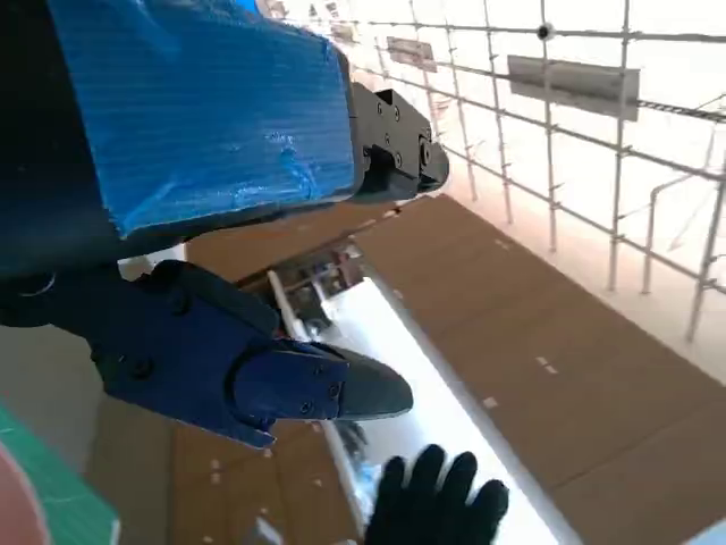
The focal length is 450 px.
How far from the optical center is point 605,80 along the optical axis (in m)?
2.456

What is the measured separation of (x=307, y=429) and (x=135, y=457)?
773 mm

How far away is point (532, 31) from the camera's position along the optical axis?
9.016 ft

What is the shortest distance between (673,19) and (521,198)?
5.076 feet

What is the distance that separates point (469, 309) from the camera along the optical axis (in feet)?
8.036

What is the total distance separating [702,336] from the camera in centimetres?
230.8

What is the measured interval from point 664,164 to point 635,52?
0.603 metres

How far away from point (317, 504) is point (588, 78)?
267.2cm

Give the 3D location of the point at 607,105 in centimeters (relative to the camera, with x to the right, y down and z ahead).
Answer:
(140.1, -97.0, 251.1)

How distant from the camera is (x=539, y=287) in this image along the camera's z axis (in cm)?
239.5

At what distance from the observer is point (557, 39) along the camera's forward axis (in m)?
2.700

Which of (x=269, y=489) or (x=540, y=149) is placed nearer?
(x=269, y=489)

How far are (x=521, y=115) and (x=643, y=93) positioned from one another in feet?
3.012

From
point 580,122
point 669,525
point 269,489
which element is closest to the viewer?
point 669,525

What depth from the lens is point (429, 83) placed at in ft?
13.228

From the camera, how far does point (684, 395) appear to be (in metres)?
1.712

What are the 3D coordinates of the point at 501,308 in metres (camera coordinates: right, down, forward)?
(0.751, 0.175, 2.378)

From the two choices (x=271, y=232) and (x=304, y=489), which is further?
(x=271, y=232)

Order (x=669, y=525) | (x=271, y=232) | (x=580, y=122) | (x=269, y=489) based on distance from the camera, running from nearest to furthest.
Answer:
1. (x=669, y=525)
2. (x=269, y=489)
3. (x=580, y=122)
4. (x=271, y=232)

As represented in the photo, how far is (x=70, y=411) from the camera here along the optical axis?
1.664 metres

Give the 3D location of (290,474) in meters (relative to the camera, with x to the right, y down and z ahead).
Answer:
(-0.322, 0.906, 2.022)

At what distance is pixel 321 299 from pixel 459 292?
131.8cm

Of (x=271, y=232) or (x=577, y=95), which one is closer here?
(x=577, y=95)
